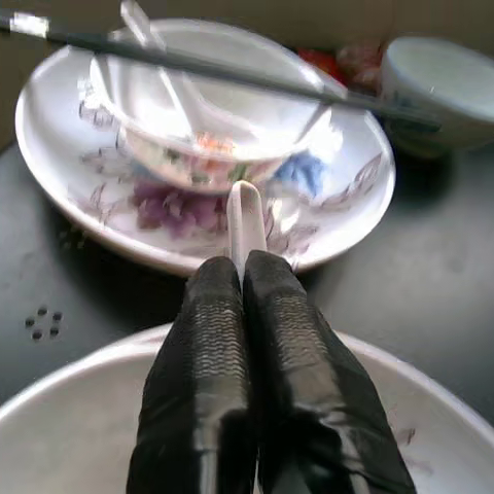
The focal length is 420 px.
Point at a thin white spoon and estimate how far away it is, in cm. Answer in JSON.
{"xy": [245, 212], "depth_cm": 12.1}
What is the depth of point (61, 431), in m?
0.122
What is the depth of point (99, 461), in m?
0.130
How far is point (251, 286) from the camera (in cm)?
8.2
